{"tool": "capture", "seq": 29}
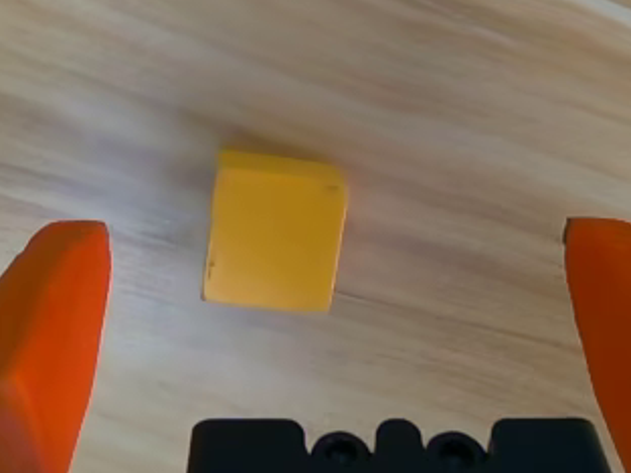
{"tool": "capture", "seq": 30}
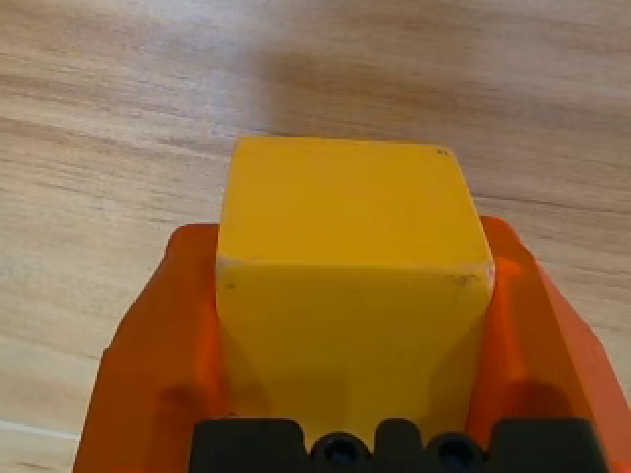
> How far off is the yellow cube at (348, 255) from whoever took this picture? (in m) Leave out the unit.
0.114
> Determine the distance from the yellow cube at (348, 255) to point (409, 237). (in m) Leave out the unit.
0.011
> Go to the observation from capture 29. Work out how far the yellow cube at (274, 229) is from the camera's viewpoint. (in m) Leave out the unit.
0.229
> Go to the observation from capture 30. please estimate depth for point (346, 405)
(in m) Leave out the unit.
0.125
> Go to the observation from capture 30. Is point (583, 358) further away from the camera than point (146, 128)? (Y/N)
N
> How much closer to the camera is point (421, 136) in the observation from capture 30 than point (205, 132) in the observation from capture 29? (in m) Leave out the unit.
0.074
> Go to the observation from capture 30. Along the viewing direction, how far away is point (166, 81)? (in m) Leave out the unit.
0.183
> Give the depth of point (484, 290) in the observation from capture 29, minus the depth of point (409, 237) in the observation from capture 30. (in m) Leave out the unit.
0.163
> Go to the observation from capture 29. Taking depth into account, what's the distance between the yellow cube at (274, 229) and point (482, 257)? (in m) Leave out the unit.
0.086
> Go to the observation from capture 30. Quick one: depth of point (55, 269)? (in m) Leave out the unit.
0.207
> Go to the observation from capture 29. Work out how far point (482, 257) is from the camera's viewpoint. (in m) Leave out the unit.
0.278
